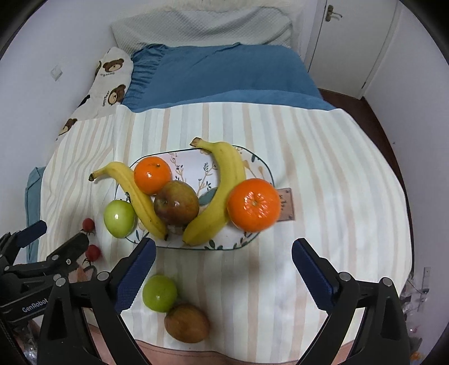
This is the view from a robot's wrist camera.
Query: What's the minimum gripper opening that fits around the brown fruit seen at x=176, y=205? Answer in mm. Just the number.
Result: 59
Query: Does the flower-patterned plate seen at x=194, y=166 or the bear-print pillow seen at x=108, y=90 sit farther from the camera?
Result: bear-print pillow
